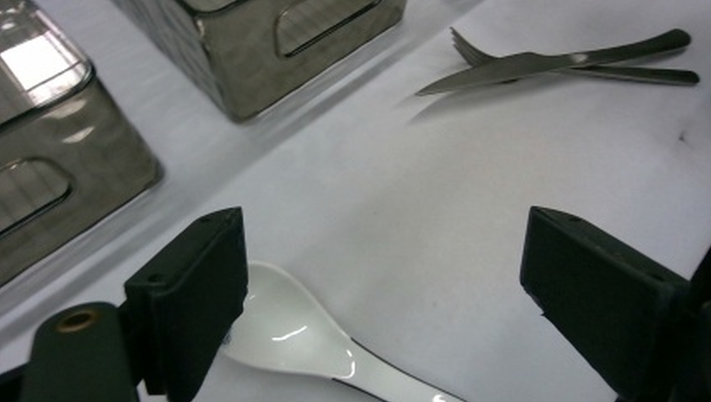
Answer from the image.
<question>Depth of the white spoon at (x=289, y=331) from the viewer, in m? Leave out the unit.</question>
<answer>0.173</answer>
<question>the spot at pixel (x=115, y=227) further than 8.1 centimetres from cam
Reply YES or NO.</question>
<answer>YES</answer>
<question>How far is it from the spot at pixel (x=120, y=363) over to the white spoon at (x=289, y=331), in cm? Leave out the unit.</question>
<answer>12.9</answer>
